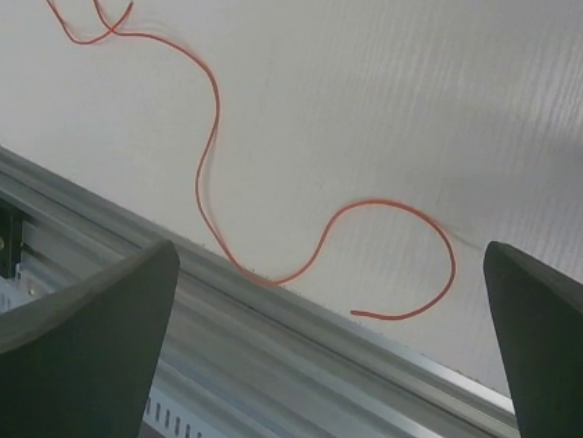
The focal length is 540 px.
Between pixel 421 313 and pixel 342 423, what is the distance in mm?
95

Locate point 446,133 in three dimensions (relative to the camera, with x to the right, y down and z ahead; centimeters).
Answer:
(7.9, -4.3, 26.7)

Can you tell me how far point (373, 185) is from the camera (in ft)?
0.972

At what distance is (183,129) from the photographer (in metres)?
0.372

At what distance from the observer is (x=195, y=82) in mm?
358

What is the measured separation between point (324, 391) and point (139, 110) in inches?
9.20

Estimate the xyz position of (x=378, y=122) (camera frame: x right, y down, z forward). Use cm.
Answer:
(4.7, -5.2, 28.8)

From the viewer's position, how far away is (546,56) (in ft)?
0.767

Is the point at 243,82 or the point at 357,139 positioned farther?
the point at 243,82

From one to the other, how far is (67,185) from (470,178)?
1.120 ft

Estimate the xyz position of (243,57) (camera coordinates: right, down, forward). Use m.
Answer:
(-0.030, -0.100, 0.333)

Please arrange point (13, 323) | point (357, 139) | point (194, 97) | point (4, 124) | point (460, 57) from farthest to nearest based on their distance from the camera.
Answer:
point (4, 124) > point (194, 97) > point (357, 139) > point (460, 57) > point (13, 323)

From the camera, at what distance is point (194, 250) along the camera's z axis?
0.388 metres

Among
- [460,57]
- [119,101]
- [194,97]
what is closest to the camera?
[460,57]

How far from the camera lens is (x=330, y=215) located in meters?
0.316

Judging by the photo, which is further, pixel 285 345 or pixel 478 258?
pixel 285 345

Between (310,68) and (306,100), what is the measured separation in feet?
0.060

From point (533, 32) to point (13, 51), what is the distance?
42.7cm

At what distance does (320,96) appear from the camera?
12.03 inches

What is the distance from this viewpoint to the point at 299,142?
0.319m

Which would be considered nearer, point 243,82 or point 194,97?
point 243,82

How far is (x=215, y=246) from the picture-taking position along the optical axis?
0.375m

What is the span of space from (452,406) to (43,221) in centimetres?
37.8
